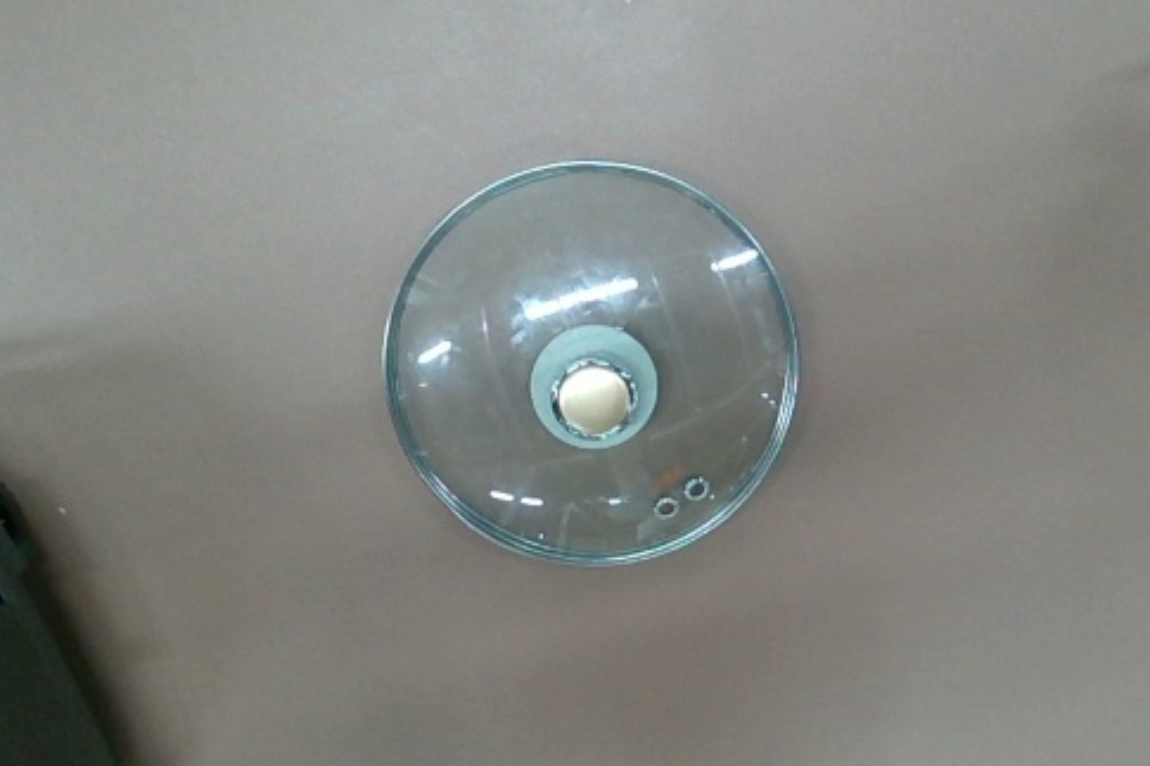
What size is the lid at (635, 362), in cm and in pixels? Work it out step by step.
True size ~ 23.8 cm
Edge pixels: (385, 362), (797, 362)
Size in pixels = 797 - 385 = 412 px
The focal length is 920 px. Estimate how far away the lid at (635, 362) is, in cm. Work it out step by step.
Depth = focal length * true size / size in pixels = 920 * 23.8 / 412 = 53.1 cm
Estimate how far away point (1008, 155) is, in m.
0.510
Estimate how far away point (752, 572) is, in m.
0.578
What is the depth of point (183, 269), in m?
0.512
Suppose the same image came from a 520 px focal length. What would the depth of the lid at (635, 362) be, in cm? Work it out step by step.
Depth = focal length * true size / size in pixels = 520 * 23.8 / 412 = 30.0 cm
